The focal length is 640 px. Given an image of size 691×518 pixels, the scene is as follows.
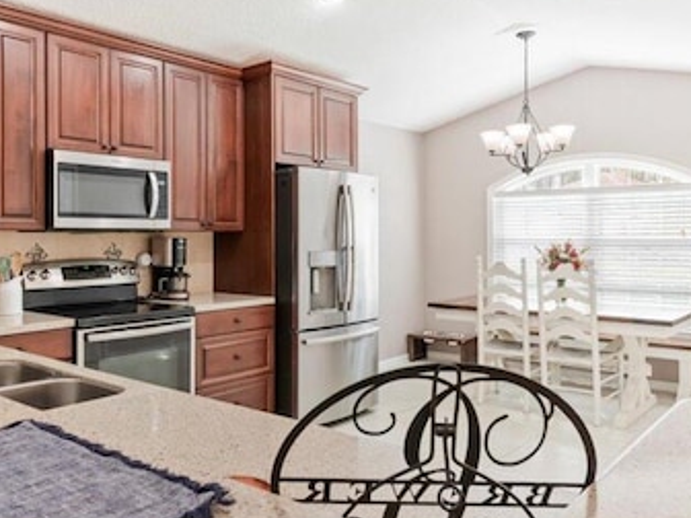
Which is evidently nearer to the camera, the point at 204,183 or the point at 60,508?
the point at 60,508

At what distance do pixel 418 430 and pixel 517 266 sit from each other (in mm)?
5294

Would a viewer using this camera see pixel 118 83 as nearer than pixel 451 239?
Yes

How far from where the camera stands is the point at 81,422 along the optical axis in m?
1.11

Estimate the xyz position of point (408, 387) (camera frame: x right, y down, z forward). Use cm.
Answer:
(51, 107, 547)

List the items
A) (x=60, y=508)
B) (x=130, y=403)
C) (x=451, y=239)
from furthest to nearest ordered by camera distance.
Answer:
(x=451, y=239), (x=130, y=403), (x=60, y=508)

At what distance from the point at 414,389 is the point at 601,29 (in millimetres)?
3054

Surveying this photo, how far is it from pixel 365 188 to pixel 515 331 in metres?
1.41

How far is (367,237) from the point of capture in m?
4.47

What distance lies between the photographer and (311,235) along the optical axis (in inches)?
159

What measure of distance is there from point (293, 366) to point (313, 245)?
77 centimetres

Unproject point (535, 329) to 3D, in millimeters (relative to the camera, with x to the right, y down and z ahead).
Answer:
(1266, 467, 4410)

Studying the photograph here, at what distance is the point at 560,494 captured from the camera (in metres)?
2.71

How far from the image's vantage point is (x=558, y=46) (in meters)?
4.77

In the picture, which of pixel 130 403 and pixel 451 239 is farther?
pixel 451 239

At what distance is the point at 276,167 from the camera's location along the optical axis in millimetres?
4053

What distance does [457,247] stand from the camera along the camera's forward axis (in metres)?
6.24

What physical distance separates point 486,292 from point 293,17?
87.7 inches

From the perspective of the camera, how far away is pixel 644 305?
5.39 m

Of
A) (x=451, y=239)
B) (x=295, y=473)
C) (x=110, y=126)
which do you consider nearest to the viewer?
(x=295, y=473)

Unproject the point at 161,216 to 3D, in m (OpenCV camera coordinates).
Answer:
(-1.06, -0.24, 3.59)

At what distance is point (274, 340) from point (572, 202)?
3080 millimetres

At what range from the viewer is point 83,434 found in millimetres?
1021
